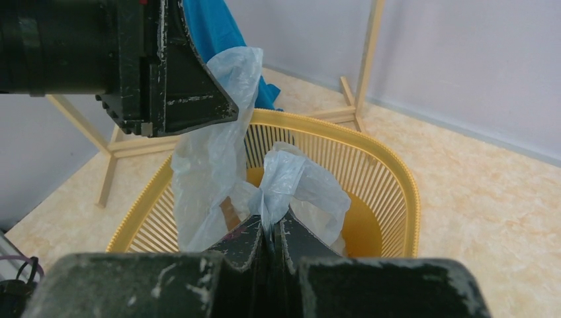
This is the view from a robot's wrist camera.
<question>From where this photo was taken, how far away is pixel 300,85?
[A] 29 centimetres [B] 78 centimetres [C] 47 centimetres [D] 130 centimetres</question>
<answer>[B] 78 centimetres</answer>
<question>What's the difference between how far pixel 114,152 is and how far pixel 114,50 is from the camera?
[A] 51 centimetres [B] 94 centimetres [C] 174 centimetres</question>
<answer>[A] 51 centimetres</answer>
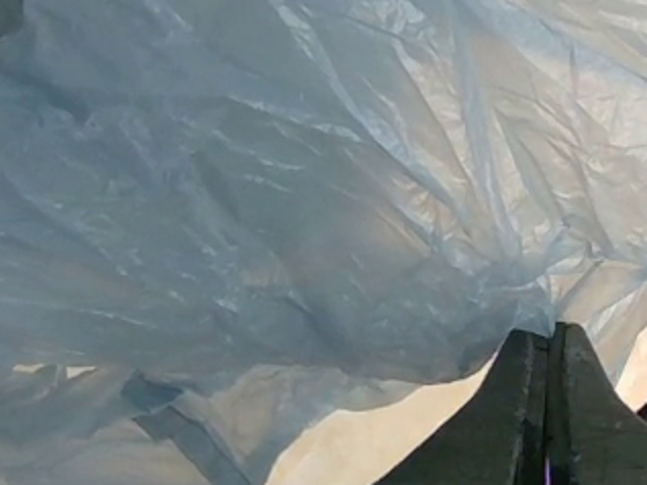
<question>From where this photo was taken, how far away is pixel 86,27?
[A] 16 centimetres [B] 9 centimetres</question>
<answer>[A] 16 centimetres</answer>
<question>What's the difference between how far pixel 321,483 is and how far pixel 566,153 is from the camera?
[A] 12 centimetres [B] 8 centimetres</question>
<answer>[A] 12 centimetres</answer>
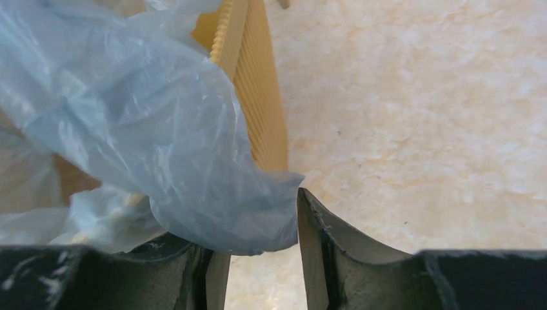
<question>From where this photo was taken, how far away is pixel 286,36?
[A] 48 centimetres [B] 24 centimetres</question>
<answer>[A] 48 centimetres</answer>
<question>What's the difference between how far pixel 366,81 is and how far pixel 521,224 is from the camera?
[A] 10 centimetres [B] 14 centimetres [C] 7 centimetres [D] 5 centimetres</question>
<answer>[A] 10 centimetres</answer>
